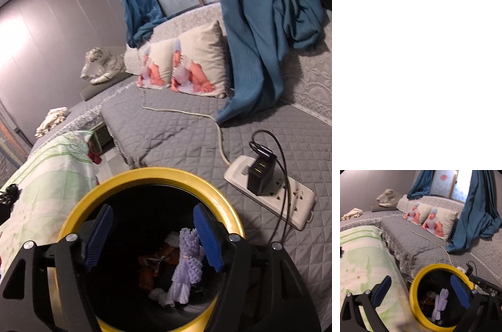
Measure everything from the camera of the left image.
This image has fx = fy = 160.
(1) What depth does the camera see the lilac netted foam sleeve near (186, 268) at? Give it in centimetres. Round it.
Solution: Its depth is about 27cm.
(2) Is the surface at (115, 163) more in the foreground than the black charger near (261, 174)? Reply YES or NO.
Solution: NO
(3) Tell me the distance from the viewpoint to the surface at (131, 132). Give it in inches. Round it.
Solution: Around 24in.
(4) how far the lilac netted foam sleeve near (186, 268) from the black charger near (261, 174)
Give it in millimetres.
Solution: Around 233mm.
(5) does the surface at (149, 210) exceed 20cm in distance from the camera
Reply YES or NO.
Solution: YES
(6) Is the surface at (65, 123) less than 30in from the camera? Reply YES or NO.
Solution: NO
